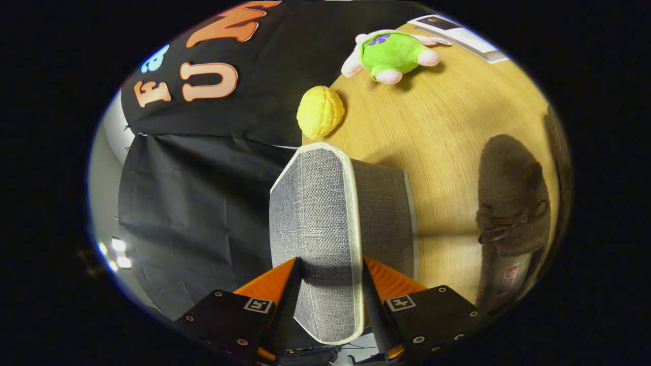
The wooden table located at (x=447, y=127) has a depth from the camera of 19.8 centimetres.
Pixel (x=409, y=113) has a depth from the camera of 25.9 centimetres.
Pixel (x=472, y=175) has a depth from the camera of 17.0 centimetres.
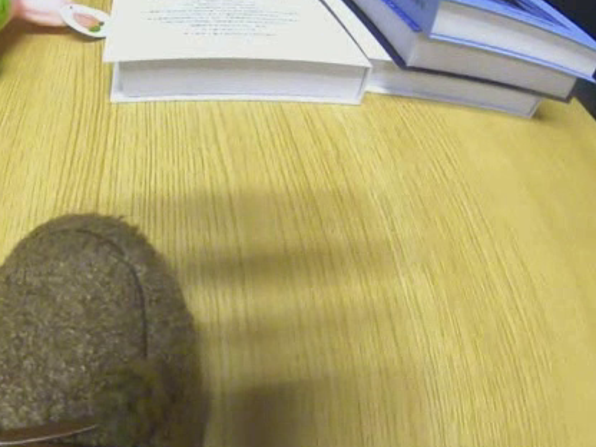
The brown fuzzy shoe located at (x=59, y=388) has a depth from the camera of 9.4 centimetres.
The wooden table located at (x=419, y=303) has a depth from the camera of 22.4 centimetres.
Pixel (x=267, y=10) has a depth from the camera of 32.4 centimetres.
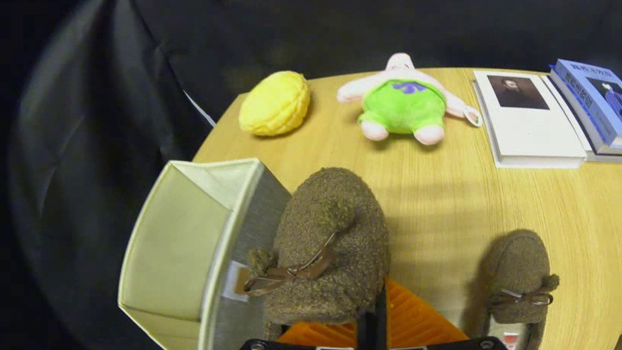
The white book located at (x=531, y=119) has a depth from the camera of 28.9 centimetres.
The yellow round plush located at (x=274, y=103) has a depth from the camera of 47.4 centimetres.
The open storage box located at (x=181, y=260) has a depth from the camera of 33.4 centimetres.
